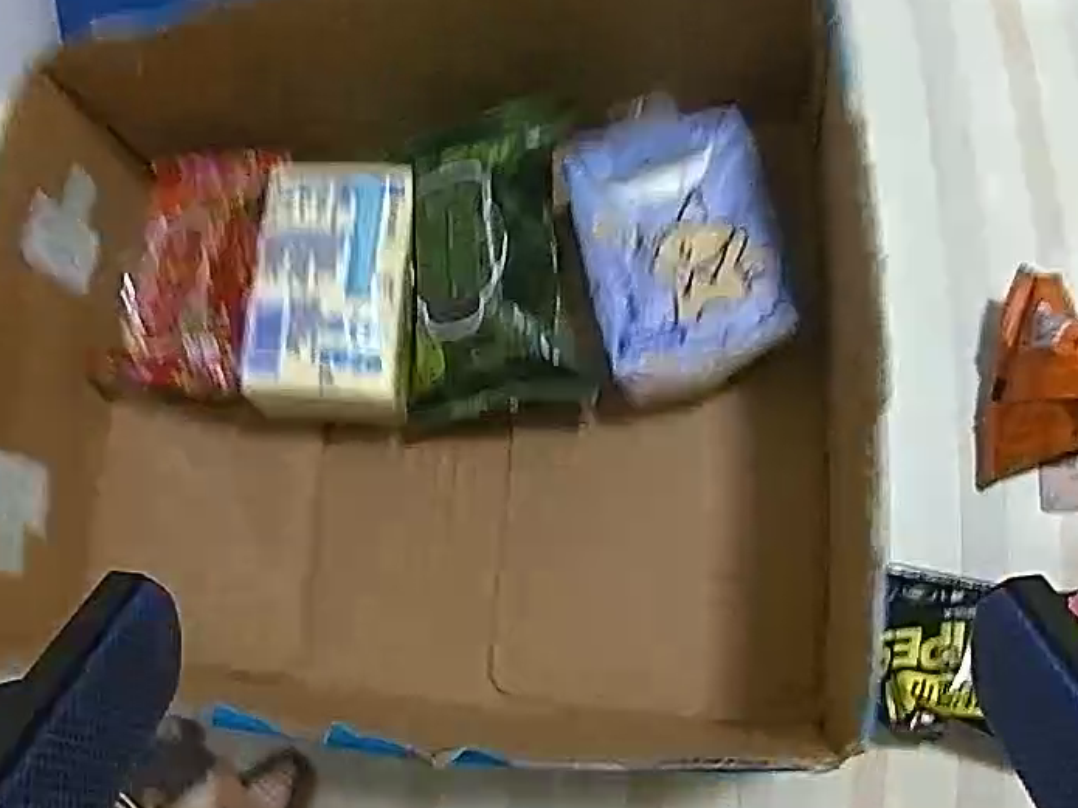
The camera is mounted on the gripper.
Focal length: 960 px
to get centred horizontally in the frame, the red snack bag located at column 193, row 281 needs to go right.
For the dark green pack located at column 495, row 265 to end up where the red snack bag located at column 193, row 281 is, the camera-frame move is 0.130 metres to the left, 0.004 metres down and 0.038 metres forward.
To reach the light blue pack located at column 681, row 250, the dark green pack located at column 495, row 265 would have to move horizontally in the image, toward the right.
